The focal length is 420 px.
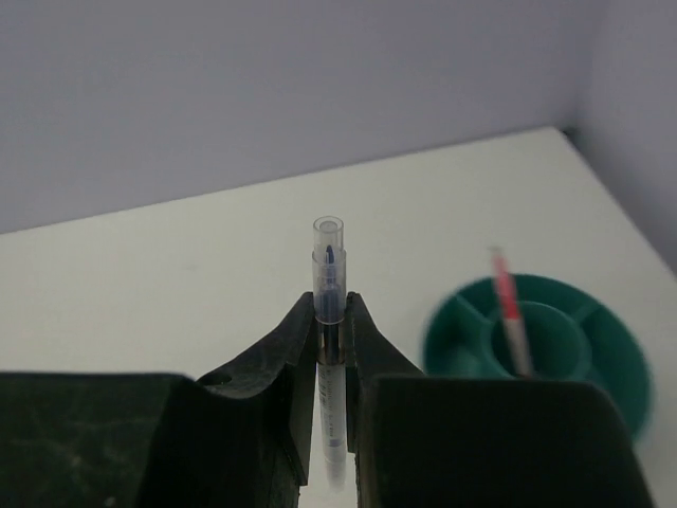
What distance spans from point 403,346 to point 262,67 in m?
0.368

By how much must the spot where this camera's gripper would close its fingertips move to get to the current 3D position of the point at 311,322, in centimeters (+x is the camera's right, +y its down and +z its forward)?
(-0.4, 0.1, -3.4)

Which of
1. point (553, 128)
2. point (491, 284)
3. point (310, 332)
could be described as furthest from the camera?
point (553, 128)

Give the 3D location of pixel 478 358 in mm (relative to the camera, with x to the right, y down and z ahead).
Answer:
(107, 88, 339)

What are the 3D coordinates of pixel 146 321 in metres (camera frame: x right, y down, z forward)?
(-0.238, 0.083, 0.488)

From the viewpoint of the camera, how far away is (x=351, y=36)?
485 mm

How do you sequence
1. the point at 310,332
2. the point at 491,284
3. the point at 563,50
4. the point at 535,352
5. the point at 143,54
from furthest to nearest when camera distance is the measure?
the point at 563,50, the point at 143,54, the point at 491,284, the point at 535,352, the point at 310,332

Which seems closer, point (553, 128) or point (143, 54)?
point (143, 54)

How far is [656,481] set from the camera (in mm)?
307

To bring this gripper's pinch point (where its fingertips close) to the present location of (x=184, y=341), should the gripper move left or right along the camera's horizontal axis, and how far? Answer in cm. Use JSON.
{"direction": "left", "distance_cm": 17.6}

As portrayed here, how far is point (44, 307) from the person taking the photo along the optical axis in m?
0.532

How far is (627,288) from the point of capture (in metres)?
0.415

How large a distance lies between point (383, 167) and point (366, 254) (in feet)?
0.553

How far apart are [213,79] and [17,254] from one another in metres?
0.409

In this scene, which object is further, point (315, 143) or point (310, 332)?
point (315, 143)

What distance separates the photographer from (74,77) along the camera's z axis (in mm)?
496

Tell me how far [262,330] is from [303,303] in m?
0.338

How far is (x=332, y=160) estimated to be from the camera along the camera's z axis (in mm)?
614

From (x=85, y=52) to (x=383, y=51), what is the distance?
34.9 cm

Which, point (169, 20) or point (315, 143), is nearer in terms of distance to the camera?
point (169, 20)

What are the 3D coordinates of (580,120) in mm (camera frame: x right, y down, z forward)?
(334, -188, 591)

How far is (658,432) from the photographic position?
32.8 cm

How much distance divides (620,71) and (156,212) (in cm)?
66.2

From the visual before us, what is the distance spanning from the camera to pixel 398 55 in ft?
1.659

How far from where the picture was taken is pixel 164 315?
0.490 metres

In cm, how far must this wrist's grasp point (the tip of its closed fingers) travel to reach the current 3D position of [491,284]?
22.1

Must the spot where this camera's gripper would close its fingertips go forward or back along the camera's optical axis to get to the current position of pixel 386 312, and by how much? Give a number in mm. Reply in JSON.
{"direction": "forward", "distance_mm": 294}
